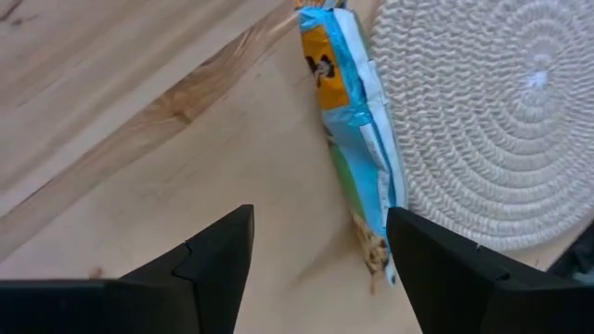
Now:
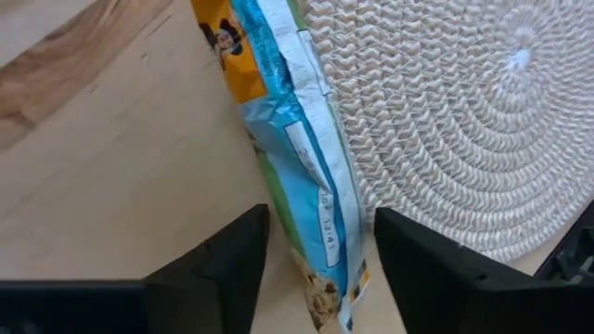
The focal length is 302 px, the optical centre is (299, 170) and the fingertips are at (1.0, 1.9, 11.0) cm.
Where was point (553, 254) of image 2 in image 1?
[570, 247]
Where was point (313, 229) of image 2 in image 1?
[373, 199]
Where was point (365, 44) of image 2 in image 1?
[412, 68]
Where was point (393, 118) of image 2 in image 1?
[431, 123]
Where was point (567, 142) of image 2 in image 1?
[582, 149]
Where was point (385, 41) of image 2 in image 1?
[427, 66]
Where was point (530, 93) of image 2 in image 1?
[547, 107]
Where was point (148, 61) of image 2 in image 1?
[259, 80]
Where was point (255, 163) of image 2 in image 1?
[327, 153]
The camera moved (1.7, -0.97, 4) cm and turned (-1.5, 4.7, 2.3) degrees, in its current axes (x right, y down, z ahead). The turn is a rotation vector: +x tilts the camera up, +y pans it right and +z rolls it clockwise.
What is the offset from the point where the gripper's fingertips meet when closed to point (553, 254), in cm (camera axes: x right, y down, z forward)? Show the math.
In image 1: (570, 247)
Lens distortion: small
Corrected for the turn = (570, 247) rotated by (1.5, -4.7, -2.3) degrees = (529, 224)
Parallax in y = 224 - 254 = -30 px
Pixels from centre = 224 - 170 = 54 px
Depth = (focal length * move down - pixels from centre * move ahead) / parallax = (302 * (-0.97) - 54 * 4) / (-30) = (-292.94 - 216) / (-30) = -508.94 / (-30) = 17.0 cm
Right of the camera: about 14.5 cm
Down from the camera: about 4.8 cm
From the fingertips = (right, down, depth) - fingertips = (14.5, 4.8, 17.0) - (1.0, 1.9, 11.0) = (13.5, 2.9, 6.0) cm
Between the fingers? no
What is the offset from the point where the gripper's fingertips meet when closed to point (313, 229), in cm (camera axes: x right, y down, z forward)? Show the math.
In image 1: (373, 199)
Lens distortion: small
Corrected for the turn = (373, 199) rotated by (1.5, -4.7, -2.3) degrees = (348, 188)
Parallax in y = 188 - 229 = -41 px
Pixels from centre = 188 - 170 = 18 px
Depth = (focal length * move down - pixels from centre * move ahead) / parallax = (302 * (-0.97) - 18 * 4) / (-41) = (-292.94 - 72) / (-41) = -364.94 / (-41) = 8.9 cm
Right of the camera = (x - centre x) * depth / focal length = (313 - 299) * 8.9 / 302 = 0.4 cm
Down from the camera = (y - centre y) * depth / focal length = (229 - 170) * 8.9 / 302 = 1.7 cm
From the fingertips = (right, down, depth) - fingertips = (0.4, 1.7, 8.9) - (1.0, 1.9, 11.0) = (-0.6, -0.2, -2.1) cm
Between the fingers? yes
